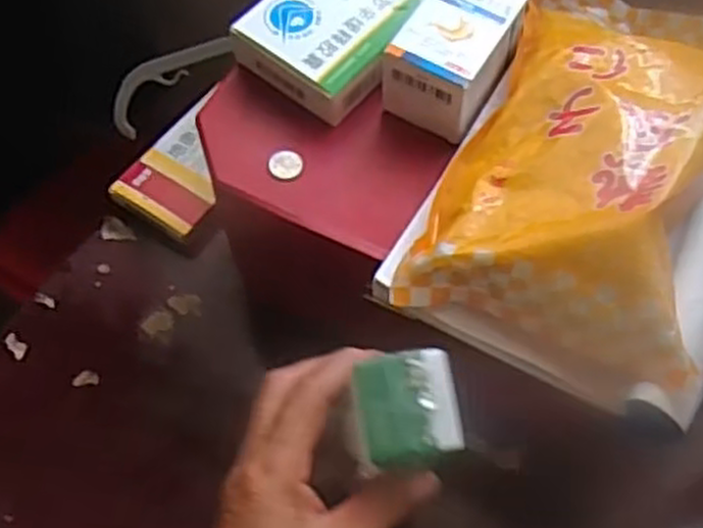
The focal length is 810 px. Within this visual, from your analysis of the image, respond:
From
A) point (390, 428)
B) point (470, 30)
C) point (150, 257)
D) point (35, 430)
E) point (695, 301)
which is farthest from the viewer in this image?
point (150, 257)

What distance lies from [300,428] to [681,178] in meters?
0.214

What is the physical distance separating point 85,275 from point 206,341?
95 millimetres

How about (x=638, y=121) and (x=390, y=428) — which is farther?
(x=638, y=121)

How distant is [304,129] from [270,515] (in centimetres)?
22.2

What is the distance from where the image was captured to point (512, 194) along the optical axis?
398 mm

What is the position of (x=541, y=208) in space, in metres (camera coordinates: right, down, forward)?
(0.092, -0.027, 0.387)

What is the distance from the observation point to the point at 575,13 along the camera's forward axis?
48.3cm

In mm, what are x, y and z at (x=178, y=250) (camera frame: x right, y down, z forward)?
(-121, -10, 588)

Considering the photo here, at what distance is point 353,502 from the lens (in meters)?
0.368

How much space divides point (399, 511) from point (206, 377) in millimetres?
230

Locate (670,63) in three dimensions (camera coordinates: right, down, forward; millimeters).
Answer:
(174, -109, 423)

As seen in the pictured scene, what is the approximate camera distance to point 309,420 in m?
0.369

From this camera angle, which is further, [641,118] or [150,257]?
[150,257]

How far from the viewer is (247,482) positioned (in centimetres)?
35.4

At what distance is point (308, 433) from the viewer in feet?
1.202

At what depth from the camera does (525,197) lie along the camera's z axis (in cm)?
39.4

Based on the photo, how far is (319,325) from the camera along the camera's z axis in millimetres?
664

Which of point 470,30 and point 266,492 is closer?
point 266,492

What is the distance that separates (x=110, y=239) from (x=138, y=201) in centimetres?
3.5

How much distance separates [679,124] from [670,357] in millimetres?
122

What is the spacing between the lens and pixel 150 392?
1.792ft

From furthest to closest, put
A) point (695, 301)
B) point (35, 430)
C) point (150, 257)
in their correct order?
point (150, 257), point (35, 430), point (695, 301)
